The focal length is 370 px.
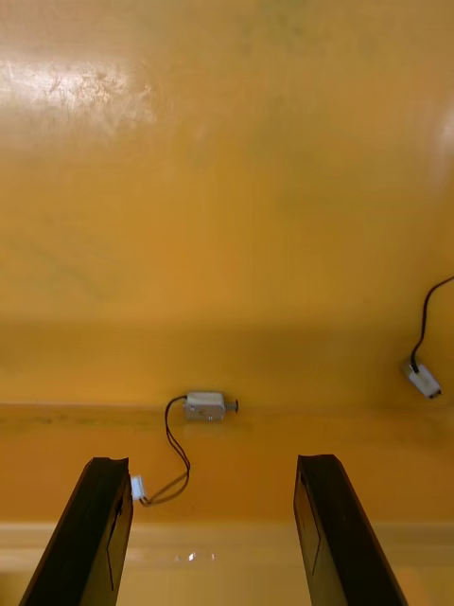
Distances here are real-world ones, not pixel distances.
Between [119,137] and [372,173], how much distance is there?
11.0 centimetres

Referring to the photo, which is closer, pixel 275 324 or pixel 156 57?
pixel 156 57

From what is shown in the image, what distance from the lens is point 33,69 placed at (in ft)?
0.470

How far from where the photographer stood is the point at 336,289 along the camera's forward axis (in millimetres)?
185

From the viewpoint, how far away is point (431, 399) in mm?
212

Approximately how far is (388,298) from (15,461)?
200 millimetres

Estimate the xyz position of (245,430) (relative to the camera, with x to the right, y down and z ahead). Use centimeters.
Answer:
(1.5, 7.4, 20.2)

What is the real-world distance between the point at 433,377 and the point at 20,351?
0.727 ft

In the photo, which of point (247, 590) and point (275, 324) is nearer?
point (275, 324)

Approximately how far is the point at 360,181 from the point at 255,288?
0.068 meters

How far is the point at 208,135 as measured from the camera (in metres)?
0.155

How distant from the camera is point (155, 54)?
143mm

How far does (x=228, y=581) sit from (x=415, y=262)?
0.261m

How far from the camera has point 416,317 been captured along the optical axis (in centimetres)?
19.2

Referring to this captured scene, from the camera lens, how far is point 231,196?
6.51 inches

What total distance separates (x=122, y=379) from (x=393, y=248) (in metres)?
0.154

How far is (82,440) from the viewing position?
0.191 m

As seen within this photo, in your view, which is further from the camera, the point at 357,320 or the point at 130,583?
the point at 130,583

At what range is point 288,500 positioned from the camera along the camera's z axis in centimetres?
16.6

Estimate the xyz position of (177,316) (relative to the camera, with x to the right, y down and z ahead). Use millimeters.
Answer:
(-21, 11, 189)

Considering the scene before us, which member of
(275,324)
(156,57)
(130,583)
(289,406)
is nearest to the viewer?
(156,57)

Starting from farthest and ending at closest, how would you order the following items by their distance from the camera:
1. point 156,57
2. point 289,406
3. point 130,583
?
1. point 130,583
2. point 289,406
3. point 156,57

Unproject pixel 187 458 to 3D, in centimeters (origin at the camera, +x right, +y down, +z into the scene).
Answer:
(-1.5, 8.2, 18.4)
